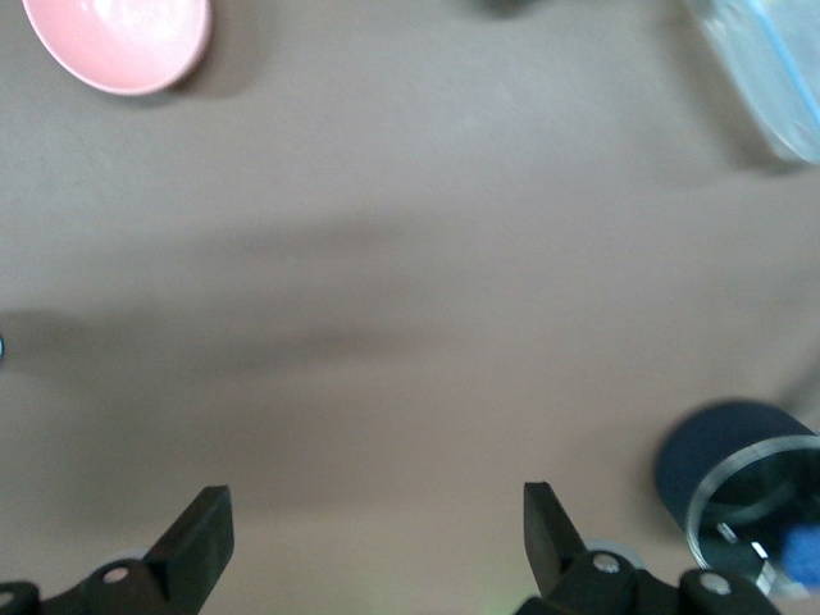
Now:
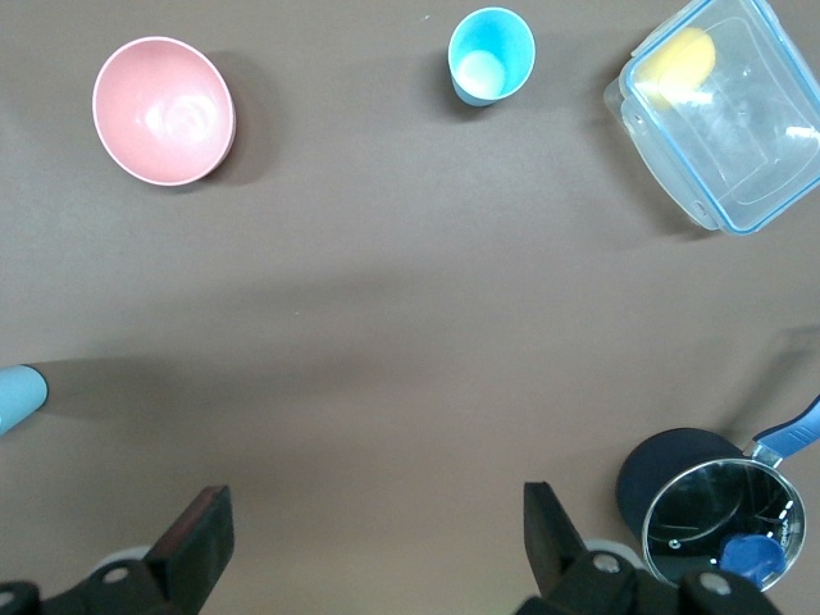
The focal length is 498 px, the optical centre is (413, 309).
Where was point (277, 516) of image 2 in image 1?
[272, 487]
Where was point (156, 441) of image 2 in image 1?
[134, 403]
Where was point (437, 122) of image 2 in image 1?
[466, 18]
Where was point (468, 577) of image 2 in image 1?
[483, 553]
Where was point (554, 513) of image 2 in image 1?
on the gripper
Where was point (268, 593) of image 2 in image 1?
[264, 566]
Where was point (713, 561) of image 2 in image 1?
[764, 549]
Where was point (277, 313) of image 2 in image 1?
[268, 258]
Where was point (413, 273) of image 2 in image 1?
[431, 212]
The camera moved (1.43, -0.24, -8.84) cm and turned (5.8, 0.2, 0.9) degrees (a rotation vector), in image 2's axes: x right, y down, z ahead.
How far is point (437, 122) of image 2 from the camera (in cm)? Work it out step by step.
In image 1: (466, 18)
Lens distortion: small
Corrected for the turn = (466, 18) rotated by (-5.8, -0.2, -0.9) degrees = (458, 81)
Disparity in y = 81 - 122 = -41 px
Pixels from centre = 81 - 309 = -228 px
Depth = (focal length * move down - pixels from centre * move ahead) / disparity = (498 * (-0.24) - (-228) * (-8.84)) / (-41) = (-119.52 - 2015.52) / (-41) = -2135.04 / (-41) = 52.1 cm
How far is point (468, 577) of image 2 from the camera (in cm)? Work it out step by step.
In image 1: (483, 553)
Lens distortion: small
Corrected for the turn = (483, 553) rotated by (-5.8, -0.2, -0.9) degrees = (490, 618)
Disparity in y = 618 - 577 = 41 px
Pixels from centre = 618 - 309 = 309 px
Depth = (focal length * move down - pixels from centre * move ahead) / disparity = (498 * (-0.24) - 309 * (-8.84)) / 41 = (-119.52 - (-2731.56)) / 41 = 2612.04 / 41 = 63.7 cm
